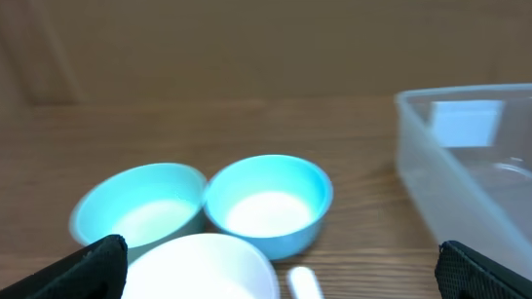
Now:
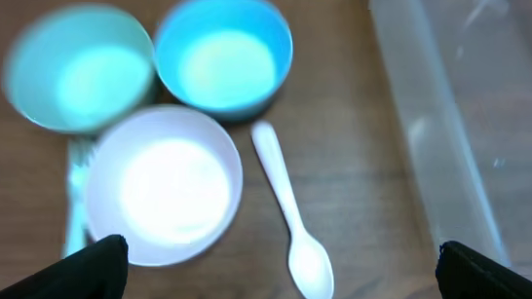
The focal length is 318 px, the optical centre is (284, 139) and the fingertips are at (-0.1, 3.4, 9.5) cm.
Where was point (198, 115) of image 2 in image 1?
[237, 239]
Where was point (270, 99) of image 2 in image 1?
[308, 243]
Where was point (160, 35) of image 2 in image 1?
[216, 177]
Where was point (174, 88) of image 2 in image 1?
[219, 220]
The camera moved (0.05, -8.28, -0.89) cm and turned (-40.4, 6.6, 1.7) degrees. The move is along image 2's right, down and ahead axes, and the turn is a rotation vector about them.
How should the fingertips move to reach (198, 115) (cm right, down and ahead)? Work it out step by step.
Same point in image 1: (237, 239)
Lens distortion: small
Without the rotation = (237, 239) rotated by (40.4, -6.6, -1.7) degrees = (194, 6)
Parallax in y = 6 - 115 = -109 px
Pixels from centre = 6 - 139 = -133 px
Depth = (focal length * move down - pixels from centre * move ahead) / parallax = (318 * (-8.28) - (-133) * (-0.89)) / (-109) = (-2633.04 - 118.37) / (-109) = -2751.41 / (-109) = 25.2 cm
Right of the camera = (x - centre x) * depth / focal length = (198 - 284) * 25.2 / 318 = -6.8 cm
Down from the camera = (y - centre y) * depth / focal length = (115 - 139) * 25.2 / 318 = -1.9 cm
From the fingertips = (right, down, depth) - fingertips = (-6.8, -1.9, 25.2) - (-0.1, 3.4, 9.5) = (-6.7, -5.3, 15.7) cm
Between the fingers? no
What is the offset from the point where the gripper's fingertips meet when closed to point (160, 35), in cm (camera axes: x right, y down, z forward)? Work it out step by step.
Same point in image 1: (216, 177)
Lens distortion: small
Without the rotation = (216, 177) rotated by (40.4, -6.6, -1.7) degrees = (155, -72)
Parallax in y = -72 - 35 = -107 px
Pixels from centre = -72 - 139 = -211 px
Depth = (focal length * move down - pixels from centre * move ahead) / parallax = (318 * (-8.28) - (-211) * (-0.89)) / (-107) = (-2633.04 - 187.79) / (-107) = -2820.83 / (-107) = 26.4 cm
Right of the camera = (x - centre x) * depth / focal length = (160 - 284) * 26.4 / 318 = -10.3 cm
Down from the camera = (y - centre y) * depth / focal length = (35 - 139) * 26.4 / 318 = -8.6 cm
From the fingertips = (right, down, depth) - fingertips = (-10.3, -8.6, 26.4) - (-0.1, 3.4, 9.5) = (-10.2, -12.0, 16.9) cm
Between the fingers? no
